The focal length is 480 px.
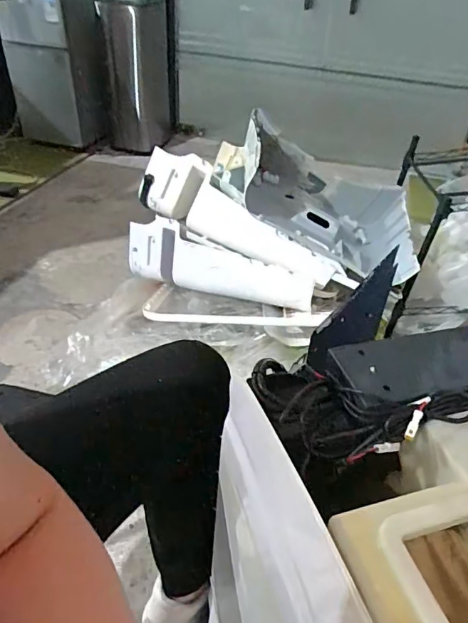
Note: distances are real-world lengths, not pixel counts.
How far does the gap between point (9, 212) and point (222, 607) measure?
1608 mm

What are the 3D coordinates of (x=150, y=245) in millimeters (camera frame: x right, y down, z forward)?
(-232, -186, 1341)

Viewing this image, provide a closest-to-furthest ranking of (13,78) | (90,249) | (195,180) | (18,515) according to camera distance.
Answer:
(18,515) → (195,180) → (90,249) → (13,78)

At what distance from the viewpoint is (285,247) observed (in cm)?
117.8

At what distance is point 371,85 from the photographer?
2.480m

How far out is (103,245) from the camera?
1.683 m

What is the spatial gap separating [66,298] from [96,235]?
361 millimetres

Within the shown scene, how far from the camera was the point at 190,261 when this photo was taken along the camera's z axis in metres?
1.284

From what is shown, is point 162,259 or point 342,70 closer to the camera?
point 162,259

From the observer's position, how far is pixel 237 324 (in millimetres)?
1139

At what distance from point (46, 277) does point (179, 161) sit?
1.999 feet

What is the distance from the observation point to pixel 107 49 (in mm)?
2271

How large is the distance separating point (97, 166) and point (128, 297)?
1157 millimetres

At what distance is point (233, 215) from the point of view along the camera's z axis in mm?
1218

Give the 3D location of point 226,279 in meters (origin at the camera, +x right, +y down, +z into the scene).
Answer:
(-0.019, -0.084, 1.275)

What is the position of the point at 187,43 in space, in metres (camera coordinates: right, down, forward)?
(-0.229, -1.325, 2.385)

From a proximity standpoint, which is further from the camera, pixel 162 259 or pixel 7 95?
pixel 7 95

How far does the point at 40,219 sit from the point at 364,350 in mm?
1562

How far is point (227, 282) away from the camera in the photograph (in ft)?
4.206

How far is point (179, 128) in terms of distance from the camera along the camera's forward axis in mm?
2659

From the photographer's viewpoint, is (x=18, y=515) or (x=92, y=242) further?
(x=92, y=242)

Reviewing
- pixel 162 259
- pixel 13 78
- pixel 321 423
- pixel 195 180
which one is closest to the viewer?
pixel 321 423

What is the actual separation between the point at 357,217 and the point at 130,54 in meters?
1.536
